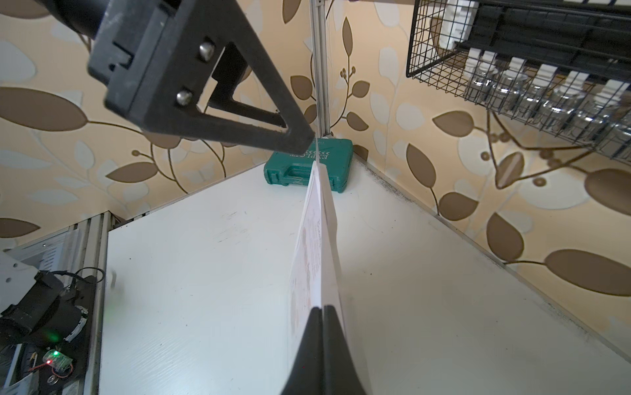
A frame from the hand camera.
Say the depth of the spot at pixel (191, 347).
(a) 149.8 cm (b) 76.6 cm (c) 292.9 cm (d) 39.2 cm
d

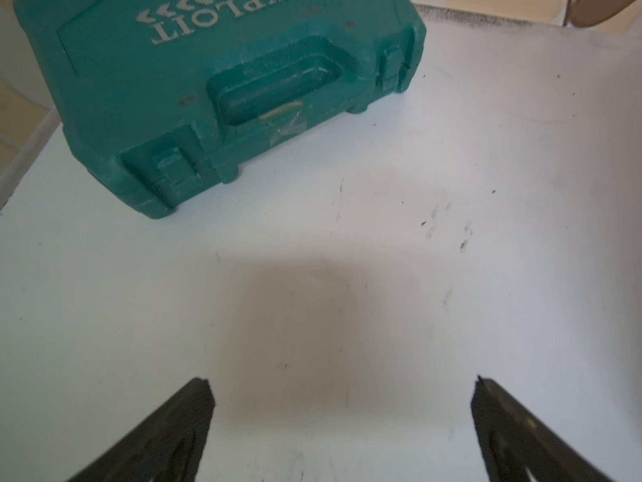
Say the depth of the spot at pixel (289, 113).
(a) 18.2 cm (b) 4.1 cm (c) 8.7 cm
a

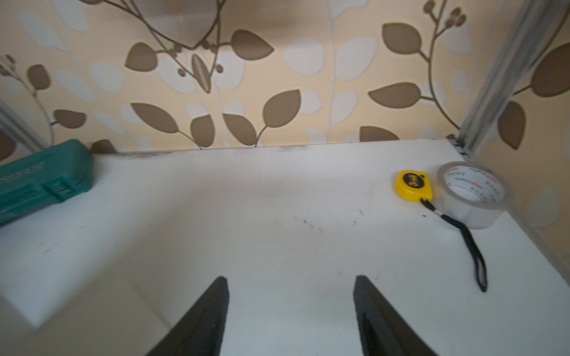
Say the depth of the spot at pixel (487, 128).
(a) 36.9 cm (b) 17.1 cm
a

